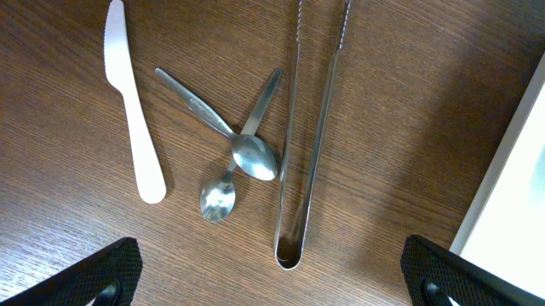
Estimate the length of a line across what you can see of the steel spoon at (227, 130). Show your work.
Physical size ≈ 11.1 cm
Edge pixels: (180, 83), (274, 177)
Size in pixels = sqrt((274 - 180)^2 + (177 - 83)^2) = 133 px
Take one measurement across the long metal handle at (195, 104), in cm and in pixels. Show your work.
Physical size ≈ 8.5 cm
Edge pixels: (155, 71), (233, 135)
Size in pixels = sqrt((233 - 155)^2 + (135 - 71)^2) = 101 px
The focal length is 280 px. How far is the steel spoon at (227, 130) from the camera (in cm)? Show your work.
Depth = focal length * physical size / size in pixels = 280 * 11.1 / 133 = 23.4 cm
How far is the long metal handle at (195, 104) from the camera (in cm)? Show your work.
Depth = focal length * physical size / size in pixels = 280 * 8.5 / 101 = 23.6 cm
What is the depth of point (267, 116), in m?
0.234
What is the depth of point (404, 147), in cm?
23.7
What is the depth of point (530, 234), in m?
0.234
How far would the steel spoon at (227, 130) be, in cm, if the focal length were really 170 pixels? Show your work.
Depth = focal length * physical size / size in pixels = 170 * 11.1 / 133 = 14.2 cm
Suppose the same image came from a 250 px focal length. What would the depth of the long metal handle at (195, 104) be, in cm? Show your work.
Depth = focal length * physical size / size in pixels = 250 * 8.5 / 101 = 21.0 cm
